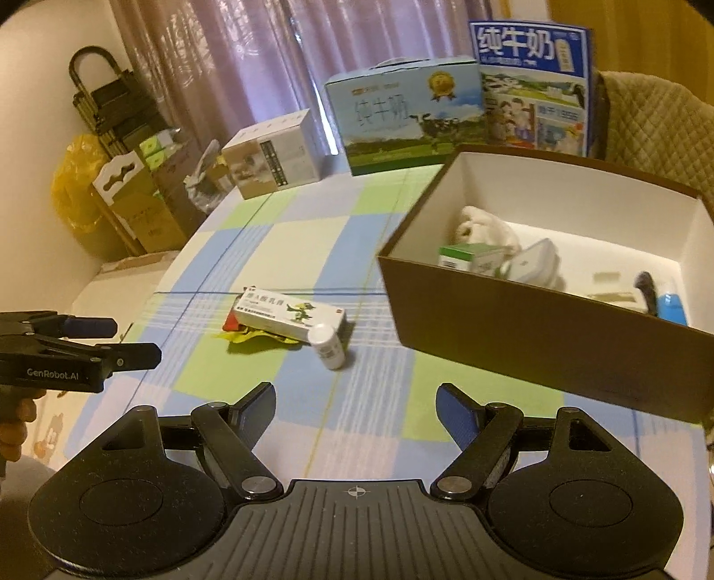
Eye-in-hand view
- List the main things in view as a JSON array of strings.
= ["black gripper", "table with checkered cover", "large brown bin", "milk cartons", "small white box", "small white cylindrical container", "curtains", "yellow plastic bag", "quilted chair back"]
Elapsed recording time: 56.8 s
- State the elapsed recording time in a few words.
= 56.8 seconds
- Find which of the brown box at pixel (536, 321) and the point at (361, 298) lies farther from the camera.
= point at (361, 298)
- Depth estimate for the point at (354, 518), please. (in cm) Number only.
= 4.9
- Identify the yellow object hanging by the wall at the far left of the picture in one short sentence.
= It is a yellow plastic bag.
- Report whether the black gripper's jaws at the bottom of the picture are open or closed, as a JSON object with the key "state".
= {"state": "open"}
